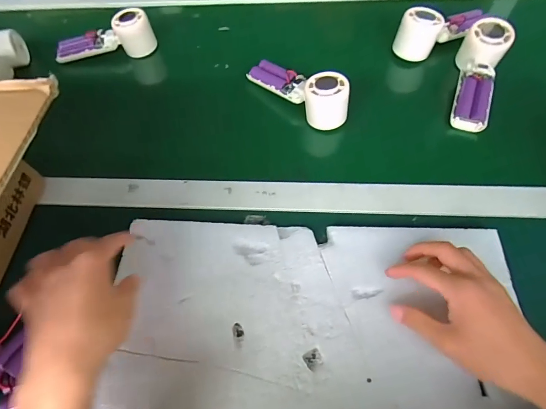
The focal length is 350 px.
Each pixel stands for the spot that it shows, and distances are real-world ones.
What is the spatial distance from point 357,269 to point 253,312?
11.7 centimetres

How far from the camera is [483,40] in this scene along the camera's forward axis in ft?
1.564

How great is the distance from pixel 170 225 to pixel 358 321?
0.228m

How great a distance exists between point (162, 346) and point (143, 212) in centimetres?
16.0

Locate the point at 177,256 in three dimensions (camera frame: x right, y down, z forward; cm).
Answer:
(-10.5, 5.7, 37.8)

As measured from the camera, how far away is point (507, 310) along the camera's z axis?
288mm

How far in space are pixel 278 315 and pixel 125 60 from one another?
0.510 meters

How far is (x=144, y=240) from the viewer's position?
15.10 inches

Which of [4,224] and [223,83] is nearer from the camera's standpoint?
[4,224]

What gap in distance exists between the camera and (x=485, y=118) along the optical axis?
452mm

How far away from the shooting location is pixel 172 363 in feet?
1.043

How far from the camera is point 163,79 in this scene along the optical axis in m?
0.594

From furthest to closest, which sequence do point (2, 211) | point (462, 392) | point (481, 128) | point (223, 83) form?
point (223, 83) → point (481, 128) → point (2, 211) → point (462, 392)

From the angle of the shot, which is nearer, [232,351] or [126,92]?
[232,351]

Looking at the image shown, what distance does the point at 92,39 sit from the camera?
559 millimetres

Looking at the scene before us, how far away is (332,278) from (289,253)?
52mm

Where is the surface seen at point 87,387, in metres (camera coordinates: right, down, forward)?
(-0.122, 0.121, 0.224)

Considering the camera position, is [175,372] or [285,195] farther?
[285,195]

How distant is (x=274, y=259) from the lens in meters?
0.371

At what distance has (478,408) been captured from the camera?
29.4 cm

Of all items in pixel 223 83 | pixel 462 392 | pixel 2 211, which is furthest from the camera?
pixel 223 83

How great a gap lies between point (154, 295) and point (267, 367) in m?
0.134

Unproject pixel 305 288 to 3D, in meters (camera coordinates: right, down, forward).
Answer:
(0.033, 0.086, 0.355)
